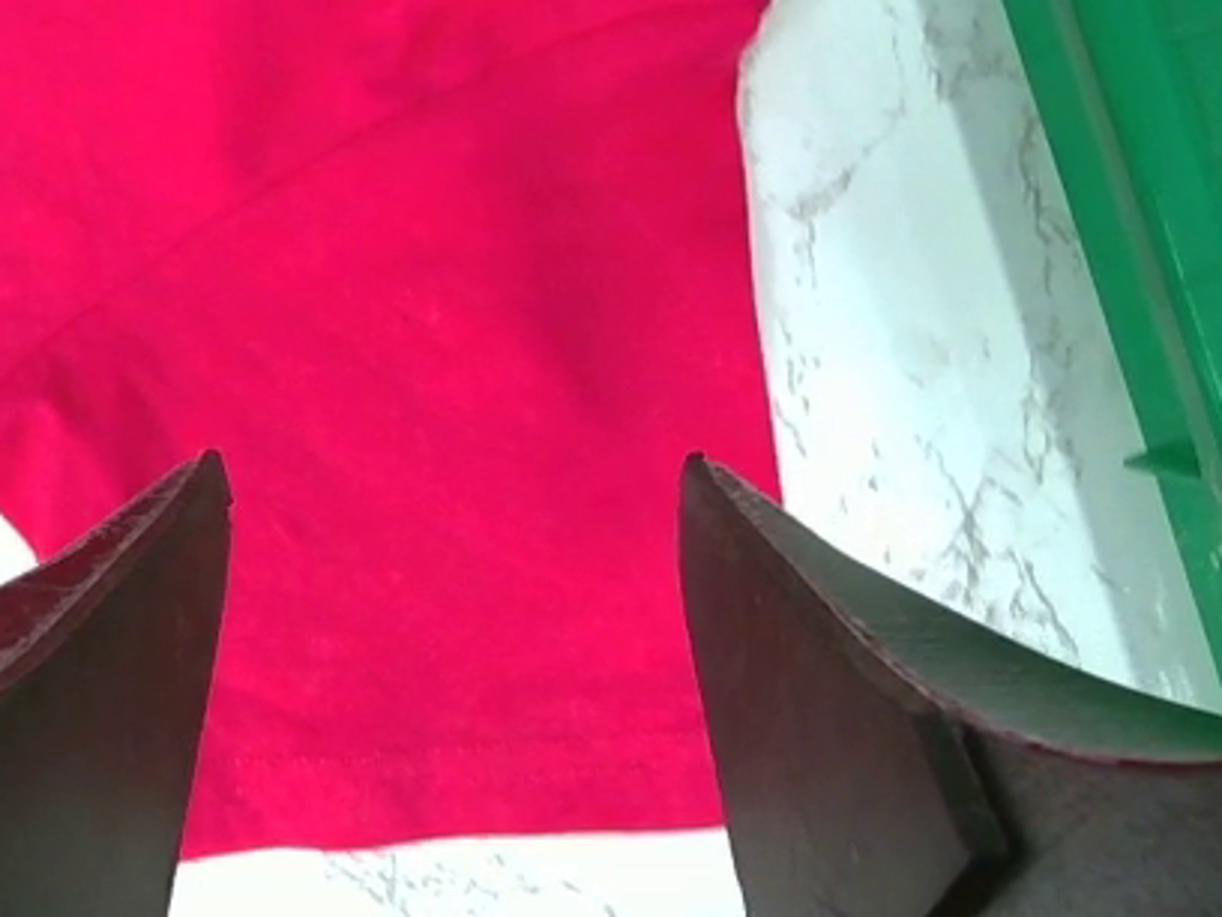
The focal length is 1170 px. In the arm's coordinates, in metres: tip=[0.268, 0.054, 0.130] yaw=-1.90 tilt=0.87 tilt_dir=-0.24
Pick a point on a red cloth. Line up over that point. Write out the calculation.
Red cloth: pixel (94, 46)
Going straight down, the gripper lands at: (504, 415)
Gap right in the image: about -0.095 m
Gap up in the image: about 0.085 m
Image right, in the arm's axes = (cos(yaw), sin(yaw)) = (cos(-1.90), sin(-1.90)) = (-0.323, -0.946)
Image up, in the arm's axes = (-sin(yaw), cos(yaw)) = (0.946, -0.323)
Move = gap right * image right + gap up * image up = -0.095 * (-0.323, -0.946) + 0.085 * (0.946, -0.323) = (0.111, 0.062) m
New position = tip + move = (0.268, 0.054) + (0.111, 0.062) = (0.379, 0.116) m
Length of the move = sqrt(0.111^2 + 0.062^2) = 0.127 m
Lined up before moving (within 0.02 m)? 0.127 >= 0.02, so no
